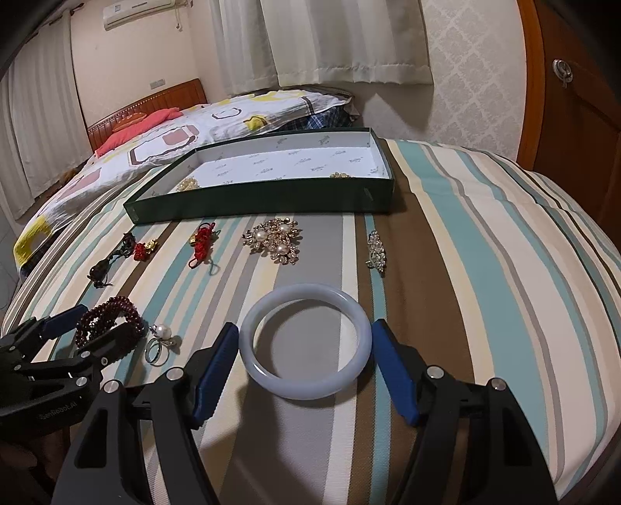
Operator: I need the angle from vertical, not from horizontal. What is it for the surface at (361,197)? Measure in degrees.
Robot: 2°.
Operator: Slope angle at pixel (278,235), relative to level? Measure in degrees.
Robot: 18°.
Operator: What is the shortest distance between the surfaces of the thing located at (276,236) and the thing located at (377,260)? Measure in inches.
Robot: 2.0 inches.
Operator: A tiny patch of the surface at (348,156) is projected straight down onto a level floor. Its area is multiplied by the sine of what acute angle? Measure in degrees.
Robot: 90°.
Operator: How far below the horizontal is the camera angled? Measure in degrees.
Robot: 42°.
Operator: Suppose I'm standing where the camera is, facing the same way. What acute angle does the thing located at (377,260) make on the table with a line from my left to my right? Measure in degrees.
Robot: 80°.
